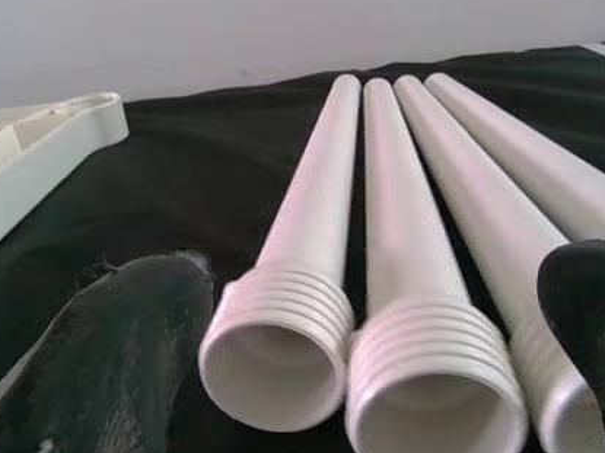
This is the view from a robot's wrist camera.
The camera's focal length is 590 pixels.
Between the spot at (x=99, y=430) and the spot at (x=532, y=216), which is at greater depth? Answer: The spot at (x=532, y=216)
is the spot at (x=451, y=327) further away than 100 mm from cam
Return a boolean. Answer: True
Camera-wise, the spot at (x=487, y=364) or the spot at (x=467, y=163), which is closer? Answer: The spot at (x=487, y=364)
